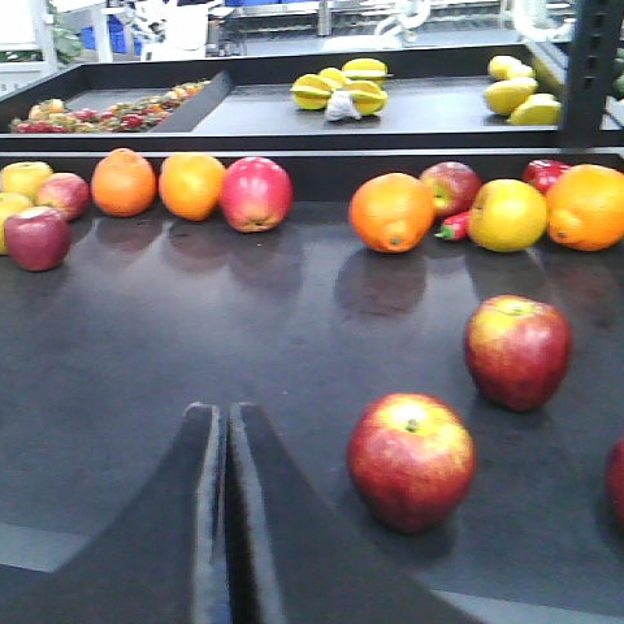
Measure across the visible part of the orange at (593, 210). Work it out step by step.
Physical size ≈ 9.5 cm
Edge pixels: (593, 164), (593, 250)
Size in the image = 250 − 164 = 86 px
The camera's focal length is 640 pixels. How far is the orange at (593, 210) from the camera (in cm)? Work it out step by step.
Distance = focal length × physical size / size in the image = 640 × 9.5 / 86 = 70.7 cm
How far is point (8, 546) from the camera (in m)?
0.341
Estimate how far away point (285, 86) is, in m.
1.682
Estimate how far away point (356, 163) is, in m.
0.911
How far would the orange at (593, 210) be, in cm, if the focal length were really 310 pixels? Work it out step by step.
Distance = focal length × physical size / size in the image = 310 × 9.5 / 86 = 34.2 cm
